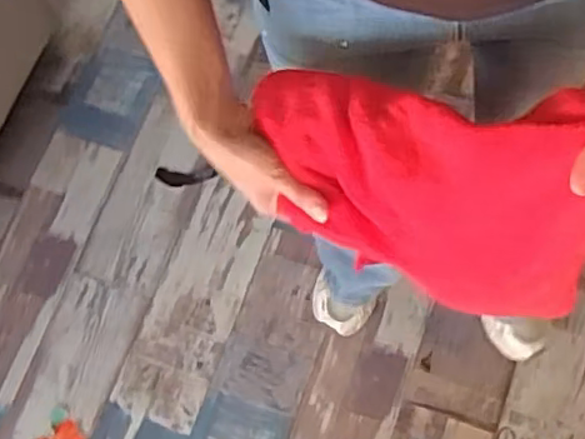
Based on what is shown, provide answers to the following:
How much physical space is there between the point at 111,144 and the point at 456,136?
39.93 inches

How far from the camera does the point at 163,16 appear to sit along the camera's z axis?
50.3cm

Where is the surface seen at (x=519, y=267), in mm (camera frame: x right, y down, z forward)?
(164, 35, 513)

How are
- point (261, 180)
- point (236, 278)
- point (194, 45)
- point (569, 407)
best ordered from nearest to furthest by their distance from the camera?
point (194, 45)
point (261, 180)
point (569, 407)
point (236, 278)

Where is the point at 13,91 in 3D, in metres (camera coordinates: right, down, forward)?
(-0.533, -0.242, 1.367)

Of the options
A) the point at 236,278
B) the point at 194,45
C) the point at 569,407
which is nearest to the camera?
the point at 194,45

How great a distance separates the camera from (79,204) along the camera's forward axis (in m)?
1.37

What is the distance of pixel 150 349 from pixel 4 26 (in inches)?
25.35

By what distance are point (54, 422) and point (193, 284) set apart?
340 millimetres

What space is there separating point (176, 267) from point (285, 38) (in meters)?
0.76

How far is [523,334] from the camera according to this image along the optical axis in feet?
3.87

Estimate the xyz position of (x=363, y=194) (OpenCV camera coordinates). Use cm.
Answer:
(5.6, -1.9, 56.6)

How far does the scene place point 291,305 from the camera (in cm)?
128.1

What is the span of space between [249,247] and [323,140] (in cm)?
77.0

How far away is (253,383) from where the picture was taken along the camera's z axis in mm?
1236

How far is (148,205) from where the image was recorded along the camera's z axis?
136.0 cm

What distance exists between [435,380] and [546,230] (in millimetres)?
793

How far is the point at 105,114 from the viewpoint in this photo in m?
1.42

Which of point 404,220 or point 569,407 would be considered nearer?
point 404,220

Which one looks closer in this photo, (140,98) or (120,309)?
(120,309)

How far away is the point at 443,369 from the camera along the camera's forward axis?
1.23m

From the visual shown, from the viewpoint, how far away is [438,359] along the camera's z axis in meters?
1.24
